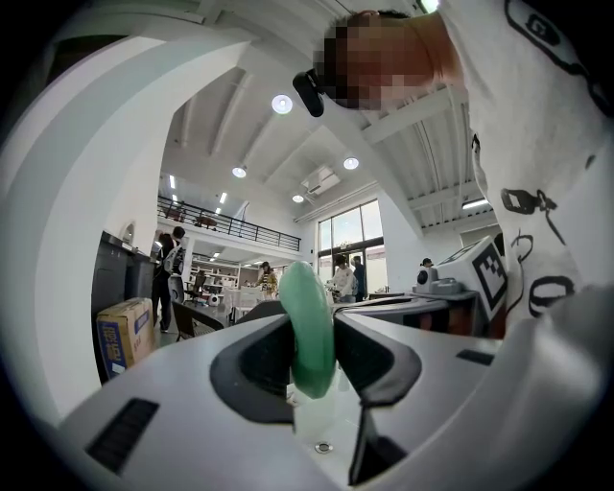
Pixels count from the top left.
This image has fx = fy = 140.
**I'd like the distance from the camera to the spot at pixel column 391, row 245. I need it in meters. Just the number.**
4.162

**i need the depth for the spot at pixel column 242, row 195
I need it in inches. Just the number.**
210.0

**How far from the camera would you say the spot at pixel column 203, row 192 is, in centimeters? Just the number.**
468.9

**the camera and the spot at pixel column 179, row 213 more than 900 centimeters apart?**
No.

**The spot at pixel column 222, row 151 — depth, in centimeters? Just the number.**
408.5

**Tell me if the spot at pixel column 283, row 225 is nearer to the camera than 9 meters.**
Yes.

